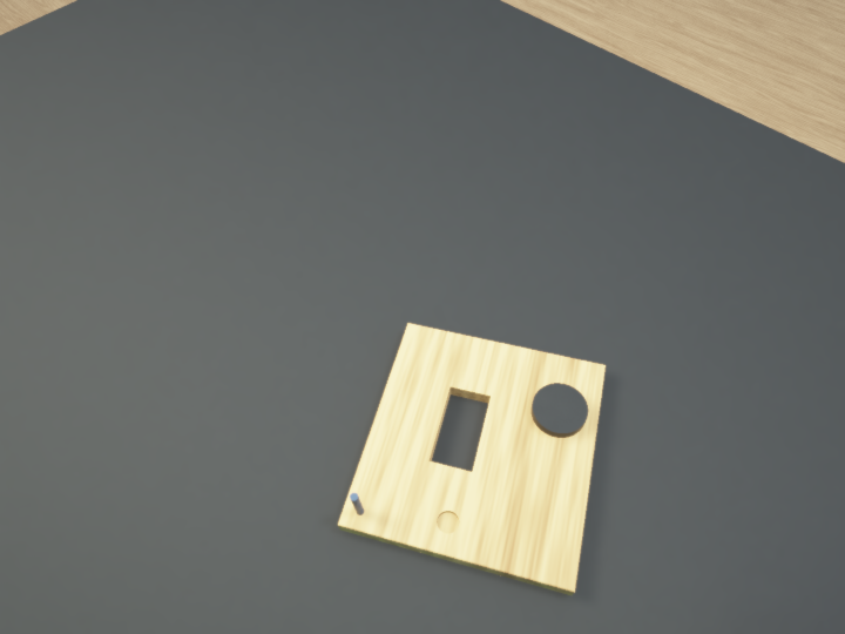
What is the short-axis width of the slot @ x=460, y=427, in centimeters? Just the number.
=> 3
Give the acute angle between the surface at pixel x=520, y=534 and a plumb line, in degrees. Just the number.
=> 90
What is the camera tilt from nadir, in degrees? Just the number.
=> 34
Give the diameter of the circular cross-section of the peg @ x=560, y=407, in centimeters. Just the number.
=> 4
